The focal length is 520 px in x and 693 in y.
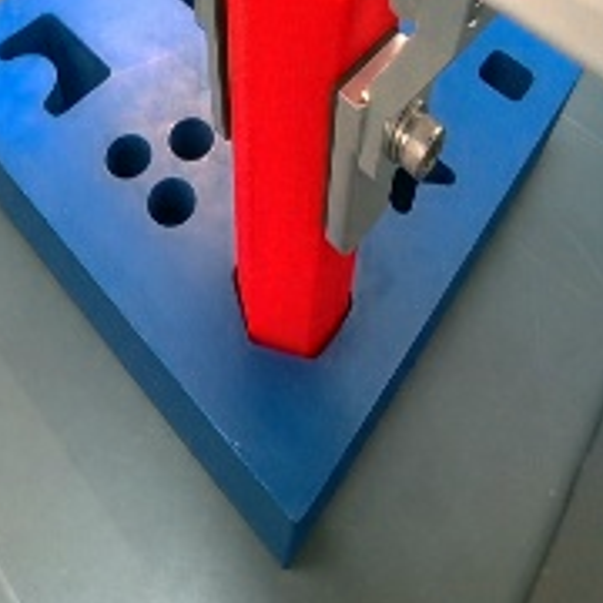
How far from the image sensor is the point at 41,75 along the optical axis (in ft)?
0.724

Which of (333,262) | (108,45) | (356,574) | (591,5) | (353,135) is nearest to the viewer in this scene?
(591,5)

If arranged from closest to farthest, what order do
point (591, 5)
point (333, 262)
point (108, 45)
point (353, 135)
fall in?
point (591, 5), point (353, 135), point (333, 262), point (108, 45)

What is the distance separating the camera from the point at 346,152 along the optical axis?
4.78 inches

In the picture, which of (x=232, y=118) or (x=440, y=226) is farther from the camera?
(x=440, y=226)

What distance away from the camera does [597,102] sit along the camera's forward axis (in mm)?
322

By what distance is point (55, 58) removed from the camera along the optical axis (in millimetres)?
249

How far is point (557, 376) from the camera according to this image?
0.798ft

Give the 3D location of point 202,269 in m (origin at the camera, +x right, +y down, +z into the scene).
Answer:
(-0.037, -0.009, 0.191)

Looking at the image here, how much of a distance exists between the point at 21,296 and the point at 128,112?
0.083 m

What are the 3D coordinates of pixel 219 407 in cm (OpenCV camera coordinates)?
(-2.7, 2.6, 17.0)

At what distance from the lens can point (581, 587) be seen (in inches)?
7.41

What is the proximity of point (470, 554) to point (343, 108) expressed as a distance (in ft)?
0.494

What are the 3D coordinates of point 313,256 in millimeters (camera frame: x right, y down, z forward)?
(3, -10, 151)

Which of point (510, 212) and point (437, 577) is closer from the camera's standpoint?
point (437, 577)

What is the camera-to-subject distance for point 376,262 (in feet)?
0.662

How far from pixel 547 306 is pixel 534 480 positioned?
0.068 metres

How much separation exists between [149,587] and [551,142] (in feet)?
0.892

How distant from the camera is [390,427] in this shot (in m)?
0.226

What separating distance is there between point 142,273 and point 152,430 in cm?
5.5

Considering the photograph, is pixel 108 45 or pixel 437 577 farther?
pixel 108 45

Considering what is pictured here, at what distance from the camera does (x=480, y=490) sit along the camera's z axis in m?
0.218

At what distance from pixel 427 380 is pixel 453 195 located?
62mm
